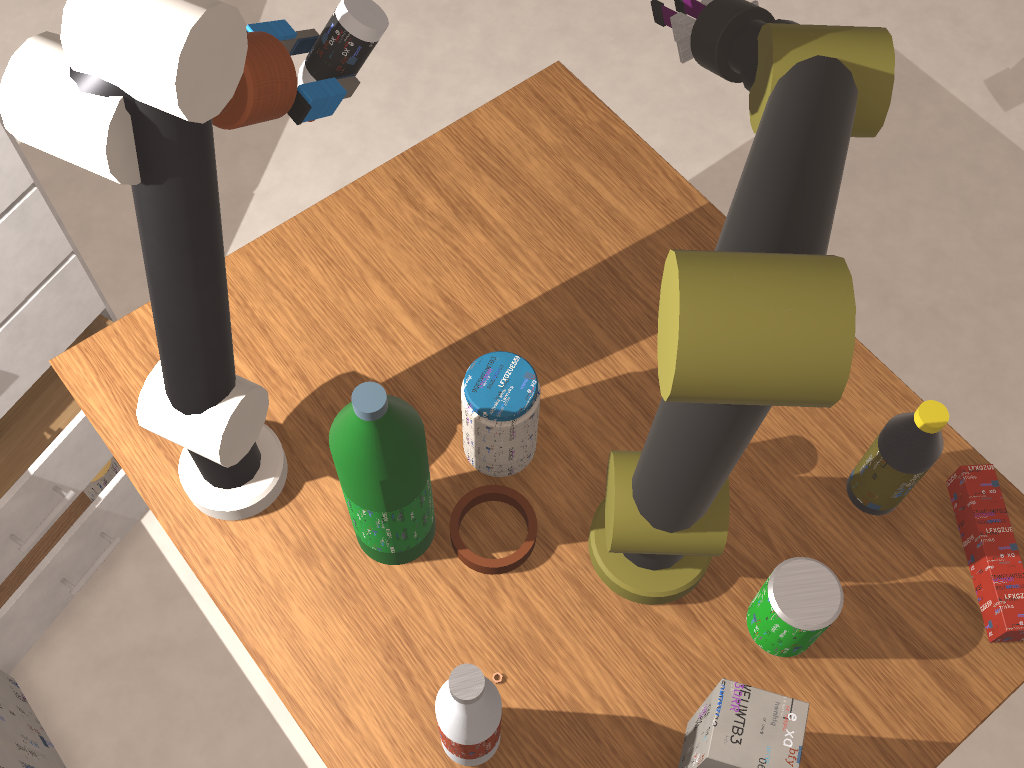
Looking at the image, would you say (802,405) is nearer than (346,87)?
Yes

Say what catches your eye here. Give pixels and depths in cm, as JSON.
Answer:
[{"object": "box", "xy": [990, 550], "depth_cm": 117.9}, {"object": "bottle", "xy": [898, 459], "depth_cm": 112.8}]

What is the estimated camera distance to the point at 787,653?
45.29 inches

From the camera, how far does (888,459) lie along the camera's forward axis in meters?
1.14

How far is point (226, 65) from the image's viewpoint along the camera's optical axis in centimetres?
80.7

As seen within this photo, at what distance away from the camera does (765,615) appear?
1111mm

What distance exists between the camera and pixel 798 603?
1082 millimetres

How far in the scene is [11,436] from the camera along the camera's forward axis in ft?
6.18

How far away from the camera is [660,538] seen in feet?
3.51

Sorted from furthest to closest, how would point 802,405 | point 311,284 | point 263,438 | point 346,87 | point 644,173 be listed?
point 644,173 → point 311,284 → point 263,438 → point 346,87 → point 802,405

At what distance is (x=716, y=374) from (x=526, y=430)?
1.584ft

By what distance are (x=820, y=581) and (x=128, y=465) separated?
2.487 feet

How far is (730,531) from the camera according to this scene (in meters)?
1.23

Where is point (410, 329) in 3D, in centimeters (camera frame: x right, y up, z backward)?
(-12.2, 6.6, -134.6)

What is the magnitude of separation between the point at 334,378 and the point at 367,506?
28.9 centimetres

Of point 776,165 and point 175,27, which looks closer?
point 175,27

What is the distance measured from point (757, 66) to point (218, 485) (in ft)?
2.30

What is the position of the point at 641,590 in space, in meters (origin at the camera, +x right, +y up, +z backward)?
(0.135, -0.215, -1.163)
